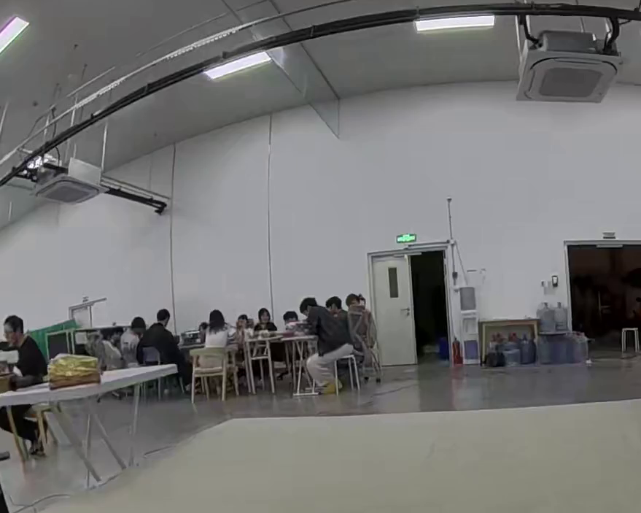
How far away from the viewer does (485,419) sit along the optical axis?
114.5 cm

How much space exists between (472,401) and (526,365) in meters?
2.49

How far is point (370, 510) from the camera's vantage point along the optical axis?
25.01 inches

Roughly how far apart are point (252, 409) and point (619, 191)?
696.0 cm

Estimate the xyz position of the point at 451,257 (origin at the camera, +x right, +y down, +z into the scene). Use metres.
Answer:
(2.250, -0.013, 7.054)

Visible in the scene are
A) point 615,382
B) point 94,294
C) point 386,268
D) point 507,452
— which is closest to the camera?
point 507,452

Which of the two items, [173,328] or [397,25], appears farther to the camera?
[173,328]

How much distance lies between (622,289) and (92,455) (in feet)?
27.03

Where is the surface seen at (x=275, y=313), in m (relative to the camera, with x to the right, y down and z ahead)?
(-0.886, 1.060, 8.088)

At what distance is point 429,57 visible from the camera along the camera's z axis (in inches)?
268.24

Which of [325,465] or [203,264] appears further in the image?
[203,264]

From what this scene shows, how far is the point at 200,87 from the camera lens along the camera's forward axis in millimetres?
7542

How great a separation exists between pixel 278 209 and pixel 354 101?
2.56 metres

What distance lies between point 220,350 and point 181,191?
513.2 cm

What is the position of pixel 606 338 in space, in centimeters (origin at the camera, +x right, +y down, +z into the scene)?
(520.8, 131.5, 625.9)

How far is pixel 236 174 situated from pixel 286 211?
1.52 m

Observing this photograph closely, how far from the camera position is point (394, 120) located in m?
7.81

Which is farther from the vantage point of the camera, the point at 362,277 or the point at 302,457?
the point at 362,277

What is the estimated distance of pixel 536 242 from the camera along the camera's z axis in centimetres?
656.2

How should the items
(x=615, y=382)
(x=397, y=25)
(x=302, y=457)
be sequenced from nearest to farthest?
(x=302, y=457)
(x=615, y=382)
(x=397, y=25)

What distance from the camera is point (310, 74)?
6.96m

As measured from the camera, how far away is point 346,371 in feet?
17.56

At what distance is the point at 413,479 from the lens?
752 mm
